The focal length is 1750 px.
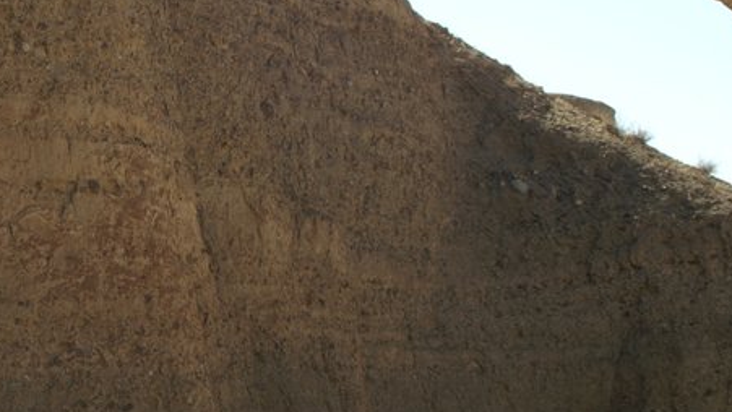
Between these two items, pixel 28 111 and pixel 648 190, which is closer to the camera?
pixel 28 111

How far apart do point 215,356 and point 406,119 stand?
5.28 meters

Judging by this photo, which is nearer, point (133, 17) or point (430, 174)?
point (133, 17)

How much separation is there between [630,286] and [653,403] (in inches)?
49.7

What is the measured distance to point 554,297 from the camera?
58.9 ft

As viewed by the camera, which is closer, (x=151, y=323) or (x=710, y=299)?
(x=151, y=323)

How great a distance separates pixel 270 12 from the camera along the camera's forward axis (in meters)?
15.1

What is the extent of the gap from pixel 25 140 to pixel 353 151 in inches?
207

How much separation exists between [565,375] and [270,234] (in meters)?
4.63

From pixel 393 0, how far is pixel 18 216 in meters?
7.55

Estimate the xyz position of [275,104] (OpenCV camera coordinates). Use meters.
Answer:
(-0.77, -0.86, 14.80)

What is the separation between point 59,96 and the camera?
11.5 meters

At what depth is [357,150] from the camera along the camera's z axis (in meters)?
16.2

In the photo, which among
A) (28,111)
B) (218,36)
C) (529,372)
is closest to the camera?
(28,111)

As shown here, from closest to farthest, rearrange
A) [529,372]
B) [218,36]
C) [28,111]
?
[28,111], [218,36], [529,372]

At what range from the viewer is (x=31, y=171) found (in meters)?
11.3

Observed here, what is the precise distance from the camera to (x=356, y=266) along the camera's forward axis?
1553cm

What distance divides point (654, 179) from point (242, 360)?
295 inches

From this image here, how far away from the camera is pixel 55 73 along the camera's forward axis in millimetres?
11504

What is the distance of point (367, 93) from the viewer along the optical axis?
1669cm

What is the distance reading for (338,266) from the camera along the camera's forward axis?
50.0 feet

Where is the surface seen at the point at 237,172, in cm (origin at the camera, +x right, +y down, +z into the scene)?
(-102, -27, 1399)

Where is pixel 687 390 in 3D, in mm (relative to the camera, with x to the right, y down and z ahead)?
(3211, 1848, 18027)
